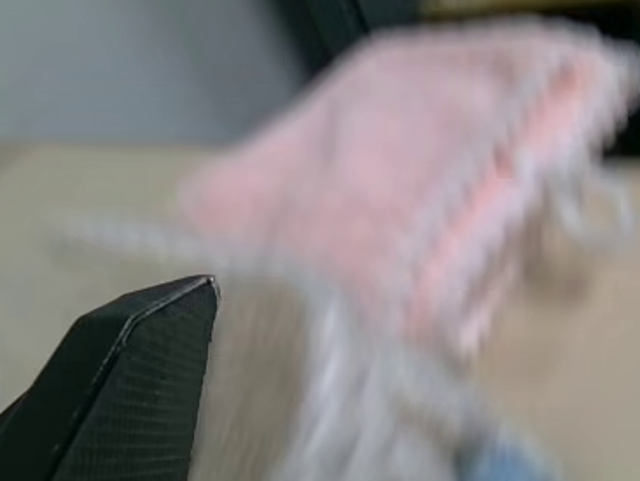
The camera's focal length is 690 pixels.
What is the true 3D distance from the pink cloth seen at (434, 193) to the spot at pixel (137, 2)?
a. 443 millimetres b. 733 millimetres c. 1212 millimetres
b
What is the depth value of the spot at pixel (397, 154)?
a. 330 millimetres b. 222 millimetres
b
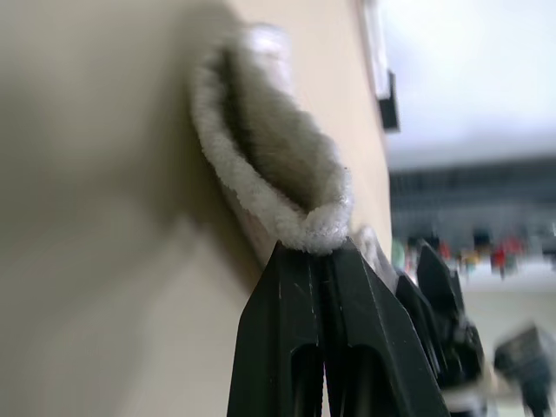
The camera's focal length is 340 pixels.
What is the true 3D distance from the spot at pixel (464, 349) to the spot at pixel (378, 325)?
a. 177 millimetres b. 260 millimetres
b
What is the depth value of the spot at pixel (168, 254)?
a. 42 millimetres b. 9 millimetres c. 90 millimetres d. 20 millimetres
c
